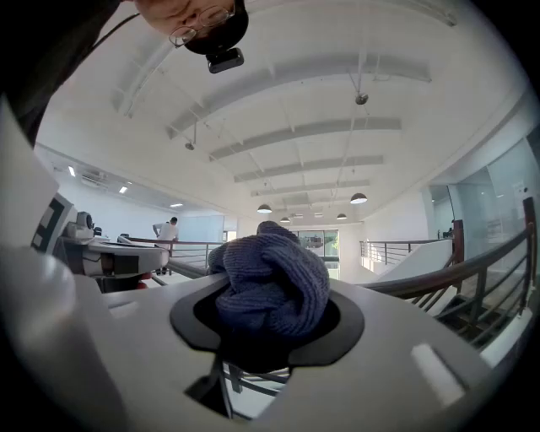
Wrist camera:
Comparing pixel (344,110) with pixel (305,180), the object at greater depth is pixel (305,180).
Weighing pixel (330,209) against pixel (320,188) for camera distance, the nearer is pixel (320,188).
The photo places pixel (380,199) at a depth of 3.00 m.
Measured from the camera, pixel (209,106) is 1.54 m away.
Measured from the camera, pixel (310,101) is 1.57 m away.
